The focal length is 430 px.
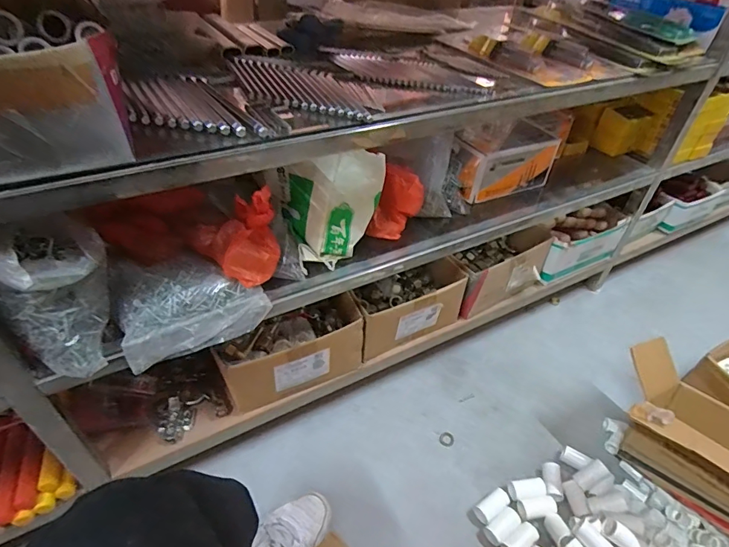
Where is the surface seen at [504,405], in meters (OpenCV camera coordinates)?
(0.273, 0.258, 0.842)

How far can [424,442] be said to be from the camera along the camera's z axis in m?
0.77

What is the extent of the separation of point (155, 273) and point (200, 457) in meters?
0.35

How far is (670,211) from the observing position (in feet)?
3.49

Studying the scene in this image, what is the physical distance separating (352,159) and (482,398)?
21.67 inches

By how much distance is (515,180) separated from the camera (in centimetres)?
75.6

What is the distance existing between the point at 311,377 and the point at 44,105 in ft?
1.65

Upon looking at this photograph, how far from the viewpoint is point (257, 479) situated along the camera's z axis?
70.1cm

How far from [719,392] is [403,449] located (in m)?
0.58

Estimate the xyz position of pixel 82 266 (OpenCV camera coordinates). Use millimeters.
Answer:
(-268, -7, 409)

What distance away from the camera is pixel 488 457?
755mm

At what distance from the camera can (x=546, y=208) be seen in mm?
755

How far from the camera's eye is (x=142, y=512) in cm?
27.4

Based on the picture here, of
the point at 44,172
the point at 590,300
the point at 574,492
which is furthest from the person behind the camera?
the point at 590,300

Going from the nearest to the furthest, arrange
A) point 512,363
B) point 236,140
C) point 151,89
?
point 236,140 < point 151,89 < point 512,363

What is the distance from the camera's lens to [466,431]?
79.4cm

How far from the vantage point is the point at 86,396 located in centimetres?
60.4

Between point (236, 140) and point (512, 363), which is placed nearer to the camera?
point (236, 140)

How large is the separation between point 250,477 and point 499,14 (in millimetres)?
1124

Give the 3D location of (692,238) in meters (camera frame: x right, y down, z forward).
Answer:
(0.929, -0.100, 1.218)

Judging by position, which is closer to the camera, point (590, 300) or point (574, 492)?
point (574, 492)

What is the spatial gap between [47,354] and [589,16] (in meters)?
0.92

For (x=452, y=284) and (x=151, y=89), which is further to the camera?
(x=452, y=284)
